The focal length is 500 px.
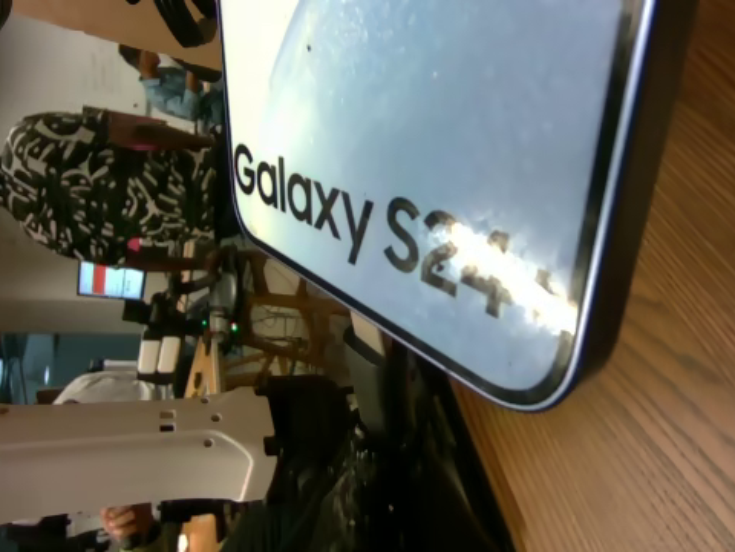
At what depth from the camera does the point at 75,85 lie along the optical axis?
3.038 meters

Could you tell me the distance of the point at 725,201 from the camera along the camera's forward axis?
23.9 centimetres

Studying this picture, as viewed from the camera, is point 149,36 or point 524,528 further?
point 149,36

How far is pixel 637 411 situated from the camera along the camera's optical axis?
275 mm

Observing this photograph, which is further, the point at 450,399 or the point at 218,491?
the point at 450,399

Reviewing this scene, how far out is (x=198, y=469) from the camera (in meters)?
0.322

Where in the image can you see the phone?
(421, 154)

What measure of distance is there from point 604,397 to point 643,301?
0.066 m

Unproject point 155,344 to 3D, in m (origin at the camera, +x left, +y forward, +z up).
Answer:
(0.775, 1.878, -0.251)

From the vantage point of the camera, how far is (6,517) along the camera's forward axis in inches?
11.29

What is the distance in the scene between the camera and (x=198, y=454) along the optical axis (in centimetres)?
31.9

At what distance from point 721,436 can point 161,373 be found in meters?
2.013

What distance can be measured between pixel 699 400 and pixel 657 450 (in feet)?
0.126

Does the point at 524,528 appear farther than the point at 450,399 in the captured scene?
No

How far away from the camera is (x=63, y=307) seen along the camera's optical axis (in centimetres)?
349.5

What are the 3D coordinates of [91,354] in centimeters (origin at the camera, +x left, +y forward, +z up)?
(193.8, 361.7, -55.6)

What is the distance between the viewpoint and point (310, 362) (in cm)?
248.1

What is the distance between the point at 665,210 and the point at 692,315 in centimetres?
6.1
